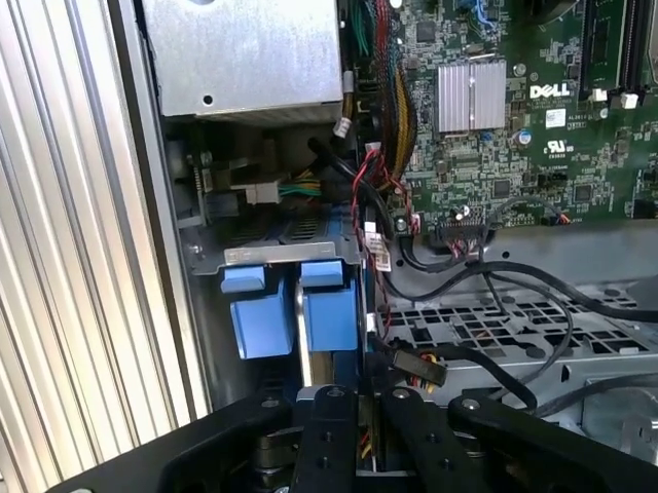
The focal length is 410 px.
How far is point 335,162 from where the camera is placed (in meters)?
0.212

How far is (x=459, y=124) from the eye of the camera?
27.3 cm

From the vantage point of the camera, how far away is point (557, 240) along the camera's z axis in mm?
312

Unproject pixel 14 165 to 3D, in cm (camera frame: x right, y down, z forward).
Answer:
(-24.8, -6.7, 31.7)

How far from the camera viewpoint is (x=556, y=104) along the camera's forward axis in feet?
0.900

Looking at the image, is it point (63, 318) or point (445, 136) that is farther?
point (63, 318)

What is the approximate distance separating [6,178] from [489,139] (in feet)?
1.214

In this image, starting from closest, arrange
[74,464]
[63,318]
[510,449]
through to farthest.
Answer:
[510,449] → [63,318] → [74,464]

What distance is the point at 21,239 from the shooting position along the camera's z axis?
333 mm

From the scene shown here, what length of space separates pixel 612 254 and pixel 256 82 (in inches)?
12.16

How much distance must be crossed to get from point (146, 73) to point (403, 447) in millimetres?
137

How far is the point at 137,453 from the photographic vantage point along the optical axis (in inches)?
3.38

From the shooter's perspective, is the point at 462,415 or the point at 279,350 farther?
the point at 279,350

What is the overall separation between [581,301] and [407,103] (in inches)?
7.74

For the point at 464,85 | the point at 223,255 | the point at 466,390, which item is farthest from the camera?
the point at 464,85

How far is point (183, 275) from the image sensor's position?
15.4 centimetres

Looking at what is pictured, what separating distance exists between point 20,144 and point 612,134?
0.438 metres

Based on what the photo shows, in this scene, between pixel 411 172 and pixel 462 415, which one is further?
pixel 411 172

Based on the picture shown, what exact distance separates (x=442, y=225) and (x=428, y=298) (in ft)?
0.202

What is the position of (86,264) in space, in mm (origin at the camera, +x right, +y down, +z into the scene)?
(-204, 11, 339)

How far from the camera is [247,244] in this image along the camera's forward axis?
0.551ft

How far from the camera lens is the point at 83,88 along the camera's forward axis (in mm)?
301

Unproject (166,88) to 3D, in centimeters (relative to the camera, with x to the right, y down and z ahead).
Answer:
(-5.6, -5.5, 13.7)
